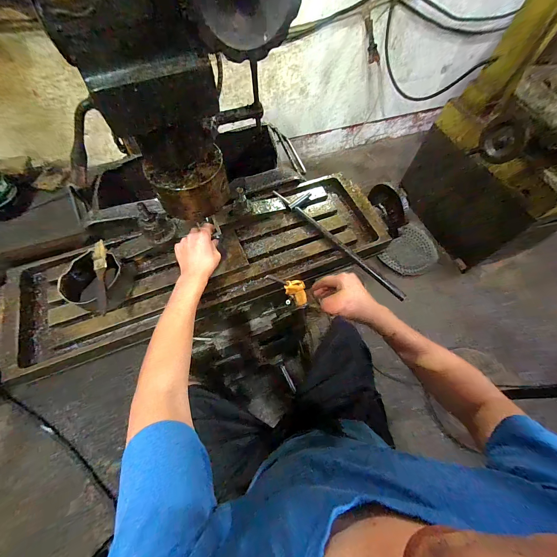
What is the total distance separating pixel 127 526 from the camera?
0.205 metres

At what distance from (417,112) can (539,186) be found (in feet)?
4.174

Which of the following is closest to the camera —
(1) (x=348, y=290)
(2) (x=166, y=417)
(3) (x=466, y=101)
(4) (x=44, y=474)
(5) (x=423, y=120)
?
(2) (x=166, y=417)

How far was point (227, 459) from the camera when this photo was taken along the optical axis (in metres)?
0.545

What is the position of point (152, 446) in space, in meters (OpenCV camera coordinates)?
(-0.121, 0.162, 0.253)

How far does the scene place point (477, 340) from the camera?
5.026 ft

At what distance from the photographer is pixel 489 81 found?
1.218 meters

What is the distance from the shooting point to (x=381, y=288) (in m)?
1.768

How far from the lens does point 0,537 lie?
102.9cm

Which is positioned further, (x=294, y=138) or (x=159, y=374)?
(x=294, y=138)

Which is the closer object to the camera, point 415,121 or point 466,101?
point 466,101

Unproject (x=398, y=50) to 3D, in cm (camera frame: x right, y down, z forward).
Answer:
(70.7, -134.3, 155.3)

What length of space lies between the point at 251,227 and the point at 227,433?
1.548 feet

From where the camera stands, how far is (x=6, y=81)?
1.160 metres

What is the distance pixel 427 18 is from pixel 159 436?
2.267m

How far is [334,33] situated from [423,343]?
1.677 metres

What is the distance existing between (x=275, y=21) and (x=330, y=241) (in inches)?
16.05

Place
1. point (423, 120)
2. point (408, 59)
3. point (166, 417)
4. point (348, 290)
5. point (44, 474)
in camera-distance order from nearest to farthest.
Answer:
point (166, 417) → point (348, 290) → point (44, 474) → point (408, 59) → point (423, 120)

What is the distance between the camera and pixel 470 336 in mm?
1578

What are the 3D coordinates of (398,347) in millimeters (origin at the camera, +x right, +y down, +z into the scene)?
(192, 111, 423)

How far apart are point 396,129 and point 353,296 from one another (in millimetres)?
2193

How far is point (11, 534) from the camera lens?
1.050 m

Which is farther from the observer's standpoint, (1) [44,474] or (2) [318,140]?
(2) [318,140]
